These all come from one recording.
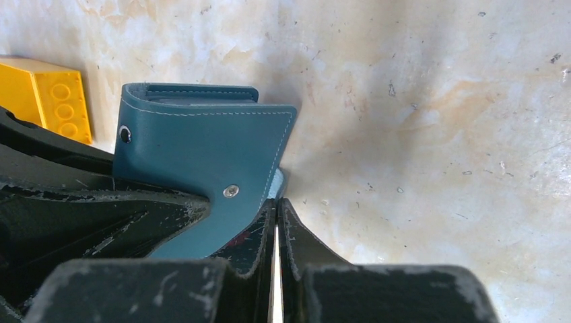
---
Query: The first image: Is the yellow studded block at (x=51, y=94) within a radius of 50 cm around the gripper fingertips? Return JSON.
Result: {"estimate": true}
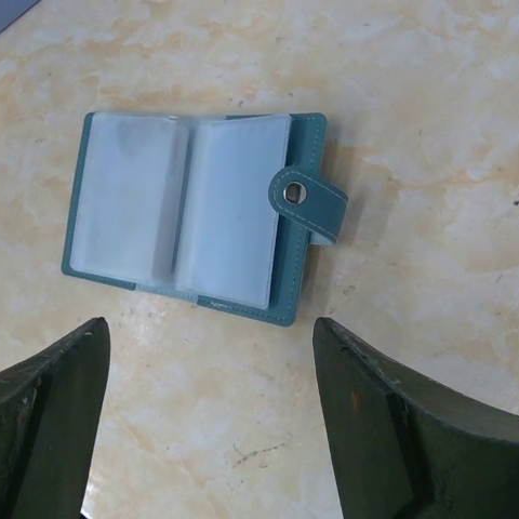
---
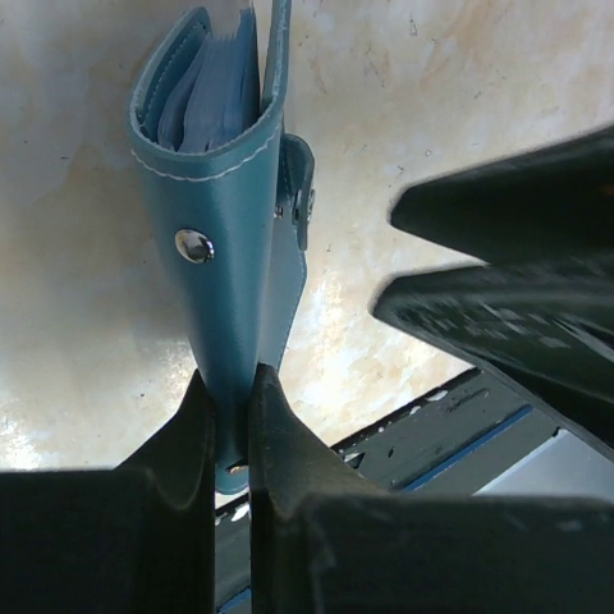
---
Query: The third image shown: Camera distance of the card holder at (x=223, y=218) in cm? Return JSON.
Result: {"estimate_cm": 8.4}
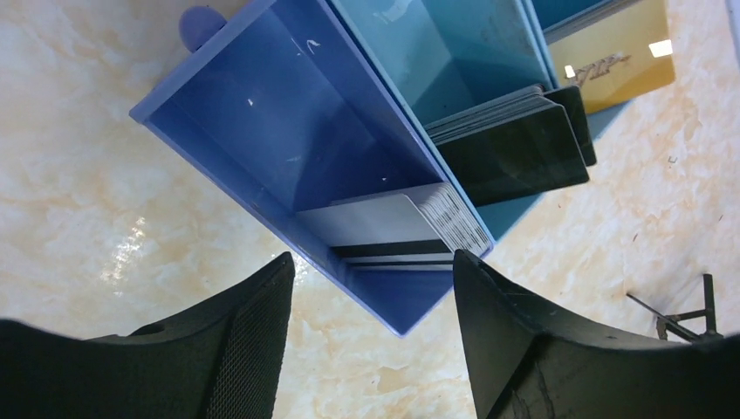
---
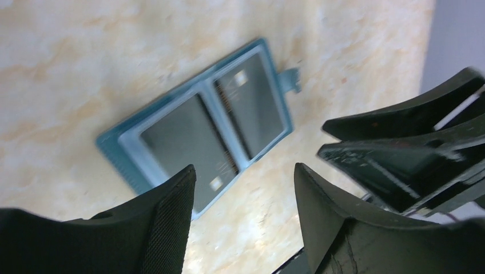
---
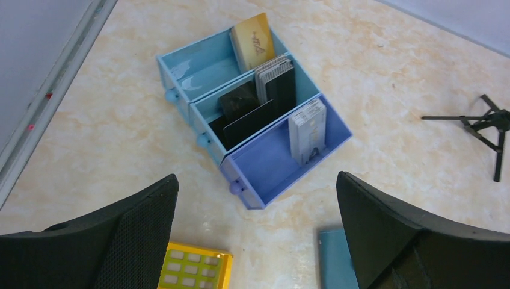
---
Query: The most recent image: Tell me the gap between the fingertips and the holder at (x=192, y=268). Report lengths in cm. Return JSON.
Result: {"estimate_cm": 23.7}
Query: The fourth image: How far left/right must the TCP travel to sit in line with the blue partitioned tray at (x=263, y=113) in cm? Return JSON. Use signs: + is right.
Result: {"right_cm": -6.1}
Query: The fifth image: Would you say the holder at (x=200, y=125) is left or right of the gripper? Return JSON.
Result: {"estimate": "left"}
